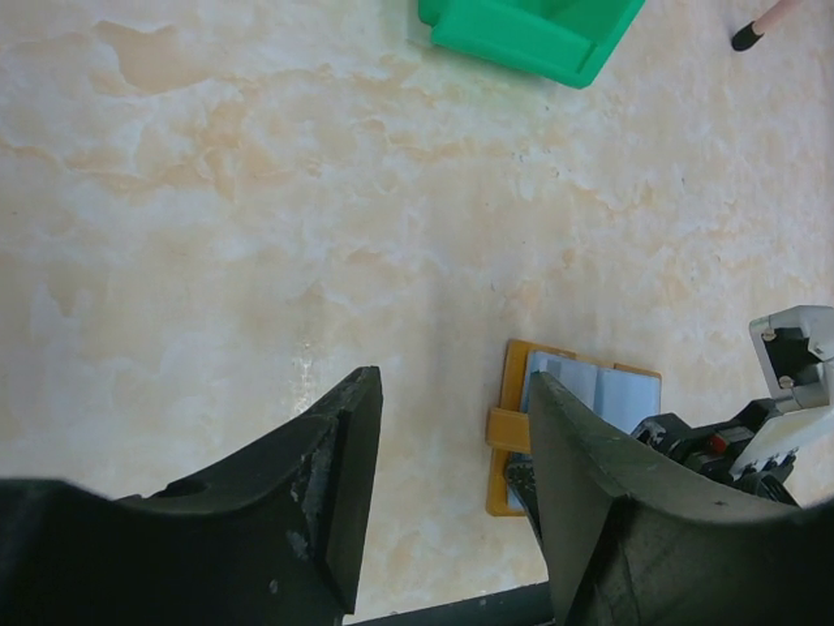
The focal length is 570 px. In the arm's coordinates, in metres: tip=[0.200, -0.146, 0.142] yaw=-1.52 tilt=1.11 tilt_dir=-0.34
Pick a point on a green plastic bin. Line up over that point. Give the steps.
Green plastic bin: pixel (550, 38)
Where the gripper would land: (271, 381)
Offset right in the image ≈ 0.136 m
Offset up in the image ≈ 0.192 m
Image right, in the arm's axes = (cos(yaw), sin(yaw)) = (cos(-1.52), sin(-1.52)) = (0.051, -0.999)
Image up, in the arm's axes = (-sin(yaw), cos(yaw)) = (0.999, 0.051)
Move = offset right × image right + offset up × image up = 0.136 × (0.051, -0.999) + 0.192 × (0.999, 0.051) = (0.199, -0.126) m
Target = tip + move = (0.200, -0.146) + (0.199, -0.126) = (0.399, -0.272) m
Length of the move = √(0.199² + (-0.126)²) = 0.236 m
Lined up before moving (within 0.02 m)? 0.236 ≥ 0.02, so no
